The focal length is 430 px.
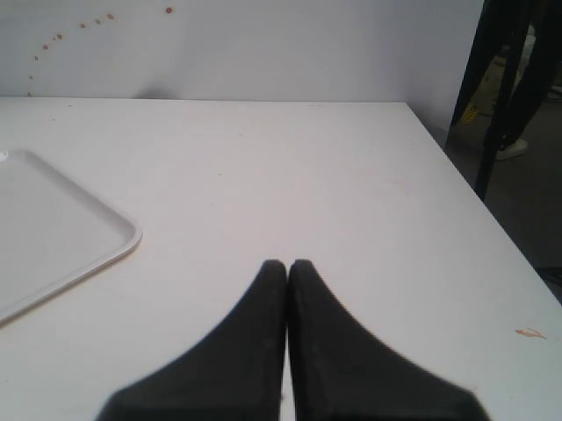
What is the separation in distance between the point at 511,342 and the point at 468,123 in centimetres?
231.8

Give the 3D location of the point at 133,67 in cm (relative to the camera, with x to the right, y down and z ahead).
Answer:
(-23.2, -20.0, 68.8)

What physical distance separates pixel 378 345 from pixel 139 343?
286 mm

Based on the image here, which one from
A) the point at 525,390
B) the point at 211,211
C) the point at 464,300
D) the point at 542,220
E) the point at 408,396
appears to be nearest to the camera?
the point at 408,396

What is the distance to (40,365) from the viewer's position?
0.992 ft

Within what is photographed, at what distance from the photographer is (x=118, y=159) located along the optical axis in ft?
1.792

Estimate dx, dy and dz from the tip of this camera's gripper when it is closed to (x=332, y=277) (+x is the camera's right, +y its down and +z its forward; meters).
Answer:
(0.045, 0.041, 0.263)

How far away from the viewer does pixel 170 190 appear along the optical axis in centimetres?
49.0

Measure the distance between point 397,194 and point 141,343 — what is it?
319 millimetres

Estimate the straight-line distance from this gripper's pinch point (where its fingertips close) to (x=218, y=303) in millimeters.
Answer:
247

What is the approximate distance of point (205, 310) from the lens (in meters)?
0.347

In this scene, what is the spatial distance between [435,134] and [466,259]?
39.2cm

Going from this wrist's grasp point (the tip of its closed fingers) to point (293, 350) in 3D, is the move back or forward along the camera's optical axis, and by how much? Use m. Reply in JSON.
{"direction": "back", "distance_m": 0.022}

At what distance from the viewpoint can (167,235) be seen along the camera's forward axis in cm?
42.4

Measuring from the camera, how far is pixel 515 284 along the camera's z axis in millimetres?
387

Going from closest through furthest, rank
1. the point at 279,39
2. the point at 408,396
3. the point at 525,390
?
the point at 408,396 → the point at 525,390 → the point at 279,39

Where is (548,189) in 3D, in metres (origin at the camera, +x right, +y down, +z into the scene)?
(1.118, -0.016, 1.822)

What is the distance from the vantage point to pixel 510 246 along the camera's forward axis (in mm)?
431

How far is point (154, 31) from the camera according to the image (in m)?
0.656

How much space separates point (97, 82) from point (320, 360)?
28.71 inches

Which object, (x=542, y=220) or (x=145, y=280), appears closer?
(x=145, y=280)

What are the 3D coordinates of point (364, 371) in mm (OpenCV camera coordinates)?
(12, 26, 64)

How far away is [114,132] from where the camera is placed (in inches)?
23.92

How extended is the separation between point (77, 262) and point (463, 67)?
1.984 ft

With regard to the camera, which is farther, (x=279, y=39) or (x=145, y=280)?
(x=279, y=39)

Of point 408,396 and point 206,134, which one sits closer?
point 408,396

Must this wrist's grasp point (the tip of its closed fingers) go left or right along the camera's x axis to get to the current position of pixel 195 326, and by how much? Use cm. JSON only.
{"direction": "left", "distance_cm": 6.7}
